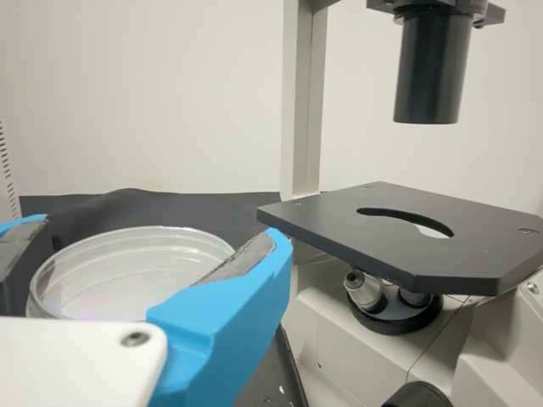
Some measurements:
> How much distance separates the camera from the point at [17, 52]? Round it.
Roughly 103cm
> Check whether the distance from the camera to the point at [492, 215] is below 16cm. (Y/N)
N
> Let me know the depth of the point at [31, 113]. Round it.
Roughly 108cm
